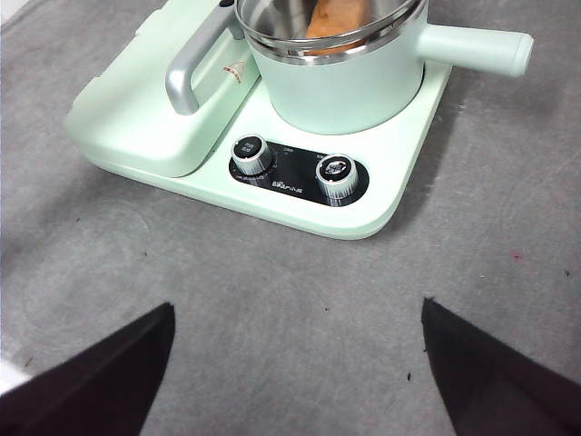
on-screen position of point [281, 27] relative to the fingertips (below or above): above
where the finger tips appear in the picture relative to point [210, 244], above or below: below
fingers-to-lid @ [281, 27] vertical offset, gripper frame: 97mm up
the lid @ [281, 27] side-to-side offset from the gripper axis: 15mm to the left
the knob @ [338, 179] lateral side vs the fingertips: right
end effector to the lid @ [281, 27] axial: 308mm
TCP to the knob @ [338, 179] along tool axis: 213mm
